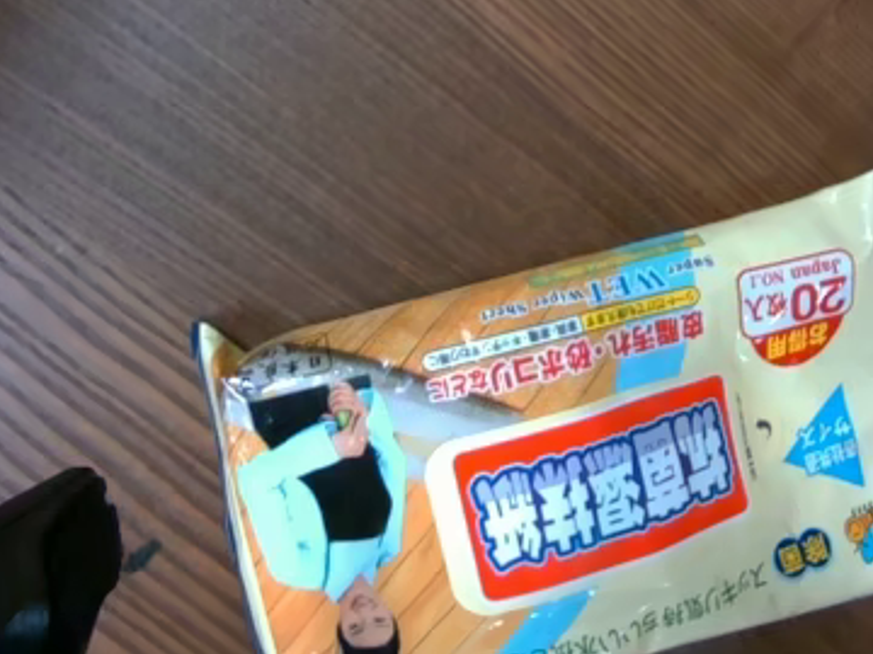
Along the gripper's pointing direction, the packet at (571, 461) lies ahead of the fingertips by 0.095 m.
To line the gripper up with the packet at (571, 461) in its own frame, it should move 0.017 m to the right and 0.078 m down.
